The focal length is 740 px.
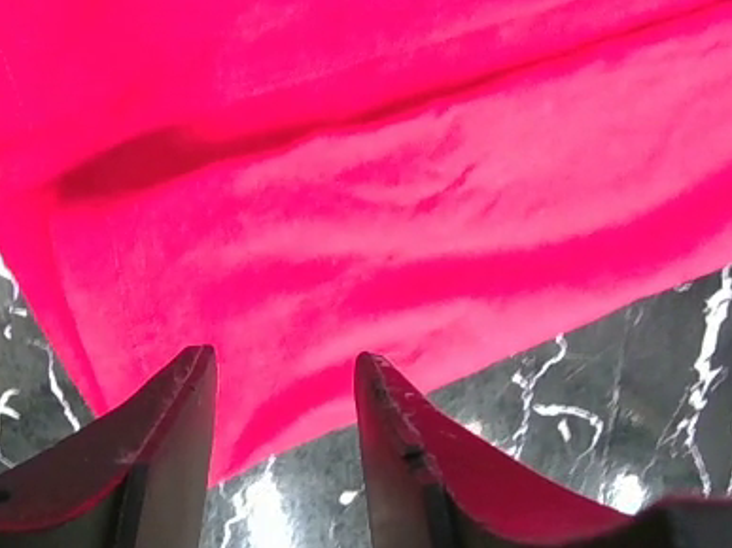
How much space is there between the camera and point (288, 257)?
0.21 m

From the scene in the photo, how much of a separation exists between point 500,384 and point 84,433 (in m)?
0.20

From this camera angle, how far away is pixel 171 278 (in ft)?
0.66

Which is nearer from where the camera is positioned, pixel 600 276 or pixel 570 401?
pixel 600 276

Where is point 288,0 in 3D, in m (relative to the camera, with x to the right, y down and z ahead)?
(-0.020, -0.070, 0.186)

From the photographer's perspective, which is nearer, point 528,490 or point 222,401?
point 528,490

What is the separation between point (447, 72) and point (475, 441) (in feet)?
0.45

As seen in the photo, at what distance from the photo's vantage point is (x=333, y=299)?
8.73 inches

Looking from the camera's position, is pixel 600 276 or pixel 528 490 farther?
pixel 600 276

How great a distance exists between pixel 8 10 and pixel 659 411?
0.28 metres

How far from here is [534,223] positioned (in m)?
0.24

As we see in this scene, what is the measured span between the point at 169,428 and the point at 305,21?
0.13 meters

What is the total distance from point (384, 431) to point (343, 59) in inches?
4.79

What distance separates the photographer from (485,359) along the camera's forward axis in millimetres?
260

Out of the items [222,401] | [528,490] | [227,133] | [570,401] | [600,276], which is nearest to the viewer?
[528,490]

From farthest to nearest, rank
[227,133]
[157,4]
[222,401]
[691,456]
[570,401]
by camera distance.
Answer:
1. [691,456]
2. [570,401]
3. [222,401]
4. [227,133]
5. [157,4]

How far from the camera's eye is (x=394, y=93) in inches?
8.16

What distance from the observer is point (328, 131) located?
0.20 metres

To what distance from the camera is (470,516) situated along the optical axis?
6.6 cm

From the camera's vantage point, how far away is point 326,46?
195mm

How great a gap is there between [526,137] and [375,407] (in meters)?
0.13

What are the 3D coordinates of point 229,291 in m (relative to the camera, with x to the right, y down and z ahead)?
(-0.039, 0.005, 0.209)

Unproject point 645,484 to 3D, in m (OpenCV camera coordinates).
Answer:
(0.121, 0.092, 0.332)
